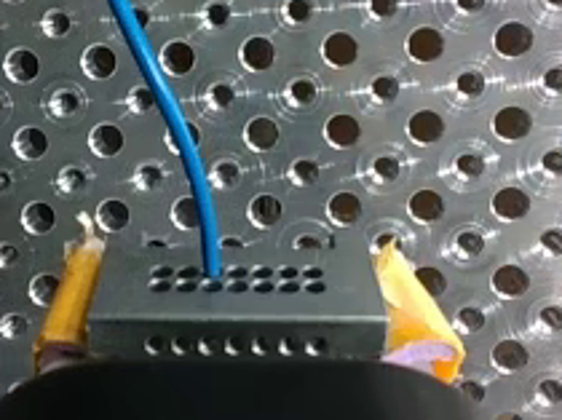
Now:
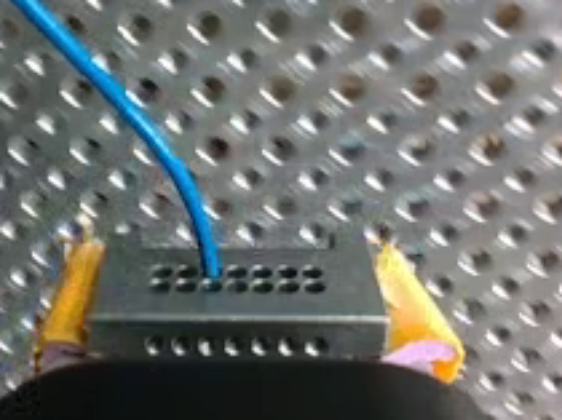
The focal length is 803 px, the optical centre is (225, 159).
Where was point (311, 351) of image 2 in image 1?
moved
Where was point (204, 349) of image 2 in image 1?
moved
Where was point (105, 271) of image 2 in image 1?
on the gripper
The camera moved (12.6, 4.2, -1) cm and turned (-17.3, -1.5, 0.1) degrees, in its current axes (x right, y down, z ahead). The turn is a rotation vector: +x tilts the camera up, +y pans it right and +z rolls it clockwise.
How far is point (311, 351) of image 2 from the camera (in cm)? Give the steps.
In image 1: it moved, so can't triangulate
Estimated depth ~ 11.2 cm
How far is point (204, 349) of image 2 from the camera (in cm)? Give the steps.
In image 1: it moved, so can't triangulate
Estimated depth ~ 11.2 cm
